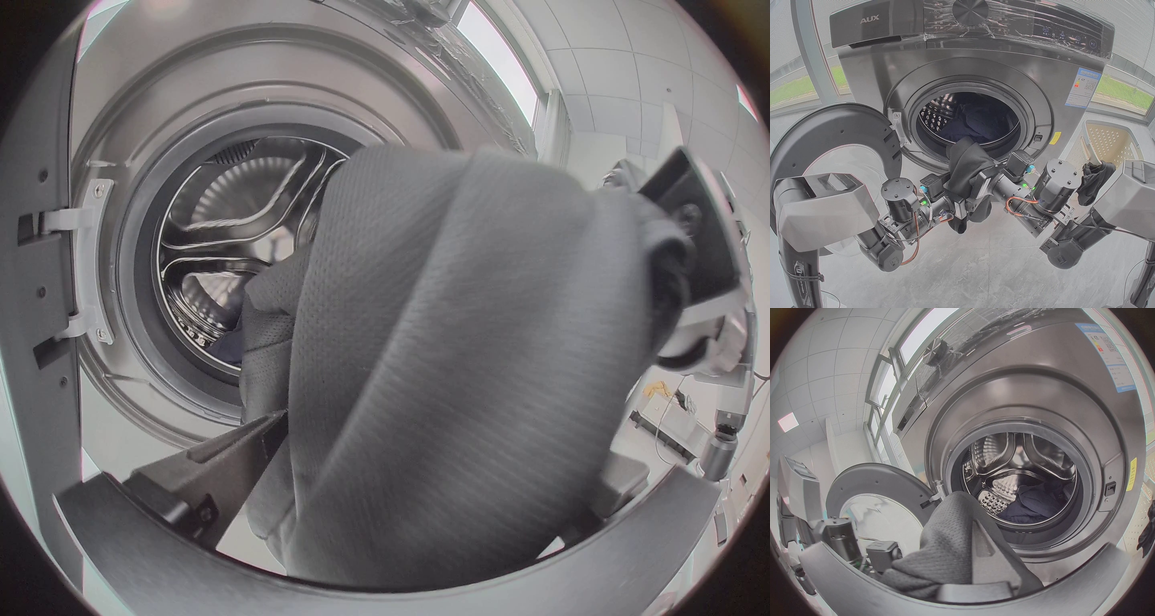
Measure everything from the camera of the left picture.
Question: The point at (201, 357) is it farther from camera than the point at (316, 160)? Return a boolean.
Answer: False

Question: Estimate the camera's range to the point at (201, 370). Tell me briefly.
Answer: Roughly 7.2 inches from the viewpoint.

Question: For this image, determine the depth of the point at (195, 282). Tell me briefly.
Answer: The depth is 13.1 inches.

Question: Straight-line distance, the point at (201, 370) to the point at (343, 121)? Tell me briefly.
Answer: Approximately 11.2 inches.

